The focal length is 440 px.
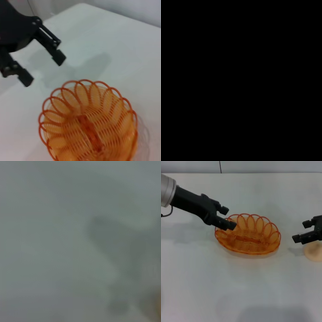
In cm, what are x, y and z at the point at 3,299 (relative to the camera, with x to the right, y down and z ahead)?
(-7.0, 5.2, 39.2)

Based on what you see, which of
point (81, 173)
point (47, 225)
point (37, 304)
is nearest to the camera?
point (37, 304)

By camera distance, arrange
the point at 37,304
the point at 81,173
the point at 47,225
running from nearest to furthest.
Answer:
the point at 37,304 < the point at 47,225 < the point at 81,173

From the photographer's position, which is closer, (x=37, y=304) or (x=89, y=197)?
(x=37, y=304)

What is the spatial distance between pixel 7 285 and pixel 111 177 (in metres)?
0.257

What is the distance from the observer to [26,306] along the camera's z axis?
392mm

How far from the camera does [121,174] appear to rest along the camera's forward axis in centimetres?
61.4

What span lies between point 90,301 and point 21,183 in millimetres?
194

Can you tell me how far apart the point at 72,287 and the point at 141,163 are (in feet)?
0.969

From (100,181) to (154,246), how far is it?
0.131 m

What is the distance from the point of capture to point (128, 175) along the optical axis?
2.025ft

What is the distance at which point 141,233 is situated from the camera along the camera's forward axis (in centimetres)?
51.9

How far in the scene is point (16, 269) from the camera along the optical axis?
1.390 ft

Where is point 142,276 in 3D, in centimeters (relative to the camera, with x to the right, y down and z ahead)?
(6.5, 3.8, 46.2)

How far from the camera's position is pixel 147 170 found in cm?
64.2

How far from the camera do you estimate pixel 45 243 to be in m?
0.464

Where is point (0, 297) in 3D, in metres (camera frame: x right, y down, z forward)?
(-0.072, 0.050, 0.393)

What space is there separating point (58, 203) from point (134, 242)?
0.337 feet

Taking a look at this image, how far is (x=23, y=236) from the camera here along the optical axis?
464 millimetres

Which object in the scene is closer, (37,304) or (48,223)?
(37,304)

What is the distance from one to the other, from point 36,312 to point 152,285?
0.440 ft

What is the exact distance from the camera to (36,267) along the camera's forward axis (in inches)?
17.05

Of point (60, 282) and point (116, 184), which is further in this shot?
point (116, 184)
